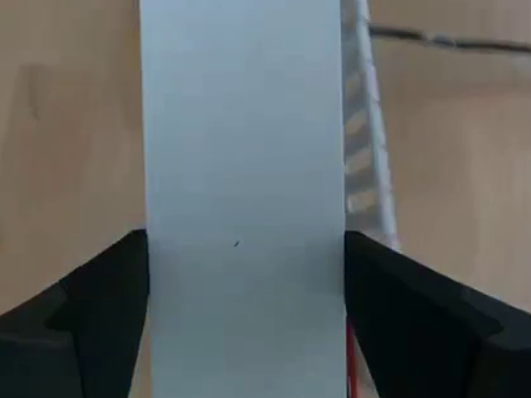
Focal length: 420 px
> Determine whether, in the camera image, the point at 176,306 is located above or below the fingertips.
Below
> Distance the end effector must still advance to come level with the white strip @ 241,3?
Roughly 0.7 inches
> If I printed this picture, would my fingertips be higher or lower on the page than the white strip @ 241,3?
Lower
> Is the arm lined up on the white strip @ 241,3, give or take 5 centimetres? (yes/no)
No
